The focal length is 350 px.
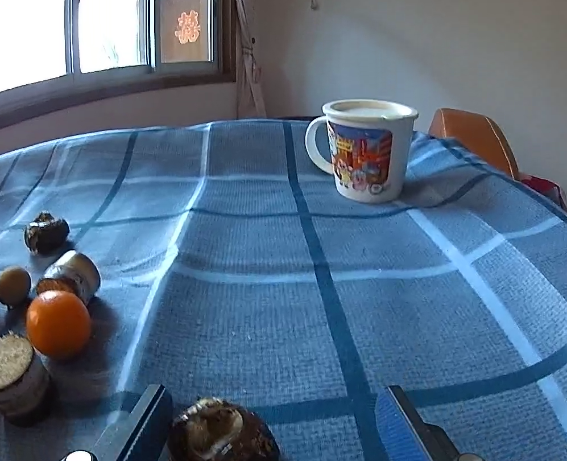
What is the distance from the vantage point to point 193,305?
0.192 meters

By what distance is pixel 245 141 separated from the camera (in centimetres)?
43.3

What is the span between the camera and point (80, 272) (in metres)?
0.179

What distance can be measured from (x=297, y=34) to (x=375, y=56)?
58.9 centimetres

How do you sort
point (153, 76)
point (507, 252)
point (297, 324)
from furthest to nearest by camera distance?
point (153, 76)
point (507, 252)
point (297, 324)

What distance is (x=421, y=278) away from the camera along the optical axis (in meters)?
0.223

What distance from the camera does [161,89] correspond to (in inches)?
68.09

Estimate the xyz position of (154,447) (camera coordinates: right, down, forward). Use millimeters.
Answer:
(-38, 61, 82)

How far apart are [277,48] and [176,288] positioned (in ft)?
8.575

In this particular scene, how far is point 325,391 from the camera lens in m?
0.140

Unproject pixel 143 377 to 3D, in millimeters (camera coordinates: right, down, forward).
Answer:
(-61, 62, 133)

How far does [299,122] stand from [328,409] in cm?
39.8

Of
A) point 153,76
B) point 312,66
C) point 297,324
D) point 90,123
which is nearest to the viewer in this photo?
point 297,324

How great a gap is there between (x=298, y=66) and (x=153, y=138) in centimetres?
226.0

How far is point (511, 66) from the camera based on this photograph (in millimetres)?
1731

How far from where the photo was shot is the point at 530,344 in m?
0.152

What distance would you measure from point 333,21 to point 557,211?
2.431 m

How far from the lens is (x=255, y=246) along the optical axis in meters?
0.261

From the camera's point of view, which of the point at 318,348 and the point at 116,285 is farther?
the point at 116,285

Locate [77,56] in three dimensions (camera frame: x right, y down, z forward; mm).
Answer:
(-907, -851, 1255)

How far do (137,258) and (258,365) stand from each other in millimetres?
138

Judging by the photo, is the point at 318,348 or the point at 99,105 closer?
the point at 318,348

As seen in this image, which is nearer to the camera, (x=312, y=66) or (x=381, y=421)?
(x=381, y=421)
